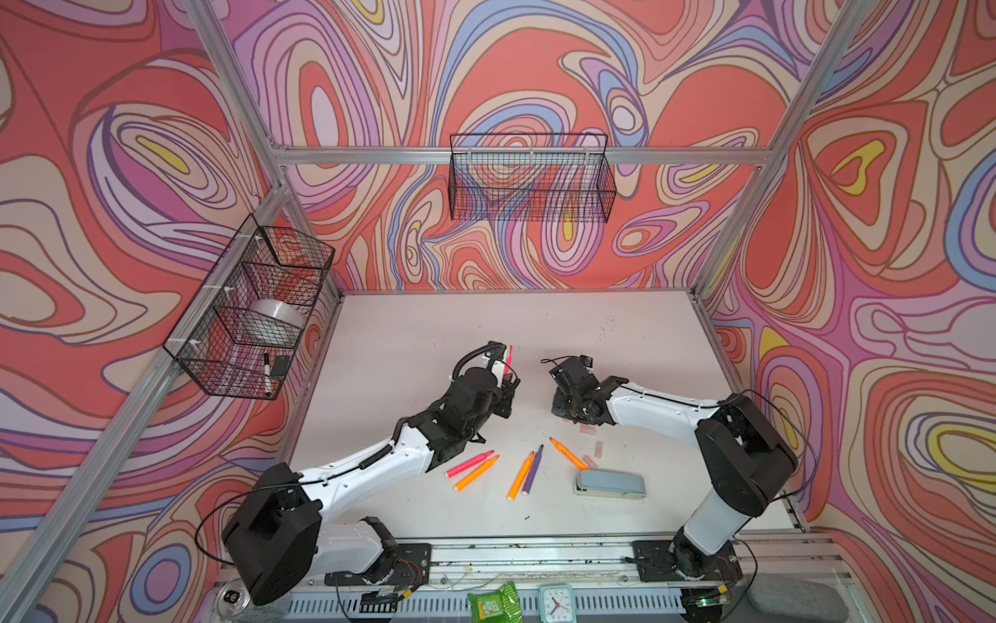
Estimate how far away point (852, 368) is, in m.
0.728
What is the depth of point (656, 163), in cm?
98.2
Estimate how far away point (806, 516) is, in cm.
84.8
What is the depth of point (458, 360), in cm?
58.7
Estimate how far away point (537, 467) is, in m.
0.869
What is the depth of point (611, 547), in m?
0.778
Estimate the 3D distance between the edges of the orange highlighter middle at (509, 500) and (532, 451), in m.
0.120
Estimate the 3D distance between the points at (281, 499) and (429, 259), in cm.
83.7
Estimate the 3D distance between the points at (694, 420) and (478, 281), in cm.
86.3
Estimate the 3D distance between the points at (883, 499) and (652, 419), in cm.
47.6
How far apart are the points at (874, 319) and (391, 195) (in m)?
1.090
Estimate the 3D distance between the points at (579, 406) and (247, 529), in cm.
49.9
